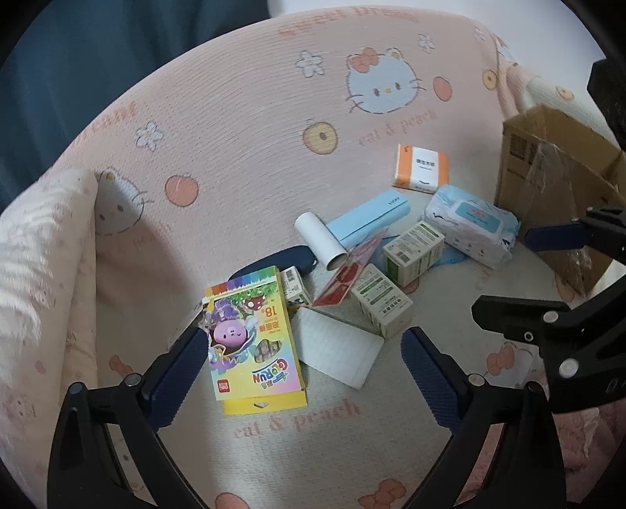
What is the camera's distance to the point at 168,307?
15.84 inches

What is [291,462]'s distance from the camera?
0.205 metres

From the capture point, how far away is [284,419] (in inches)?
9.61

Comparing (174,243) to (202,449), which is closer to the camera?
(202,449)

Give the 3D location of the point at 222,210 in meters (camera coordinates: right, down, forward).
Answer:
(-0.150, -0.087, 0.387)

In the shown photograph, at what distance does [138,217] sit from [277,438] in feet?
1.407

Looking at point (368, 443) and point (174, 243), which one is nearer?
point (368, 443)

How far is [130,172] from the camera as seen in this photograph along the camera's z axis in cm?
32.0

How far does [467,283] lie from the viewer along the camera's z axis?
287mm

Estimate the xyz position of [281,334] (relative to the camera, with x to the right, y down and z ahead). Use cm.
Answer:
(-3.5, 8.7, 27.5)

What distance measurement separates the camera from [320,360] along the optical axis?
0.912 ft

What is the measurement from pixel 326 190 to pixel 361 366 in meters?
0.281

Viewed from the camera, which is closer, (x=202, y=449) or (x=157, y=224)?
(x=202, y=449)

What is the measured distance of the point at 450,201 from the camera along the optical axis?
0.335 metres

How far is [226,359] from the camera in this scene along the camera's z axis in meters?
0.278

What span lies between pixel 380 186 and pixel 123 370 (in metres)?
0.615

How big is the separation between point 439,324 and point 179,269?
1.448 feet

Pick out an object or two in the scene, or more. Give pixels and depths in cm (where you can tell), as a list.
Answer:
- white card (339, 351): 27.9 cm
- open cardboard box (560, 176)
- blue case (370, 219): 37.0 cm
- orange-white pack (421, 168): 37.8 cm
- folded pink-white quilt (43, 251)
- white roll (321, 241): 35.7 cm
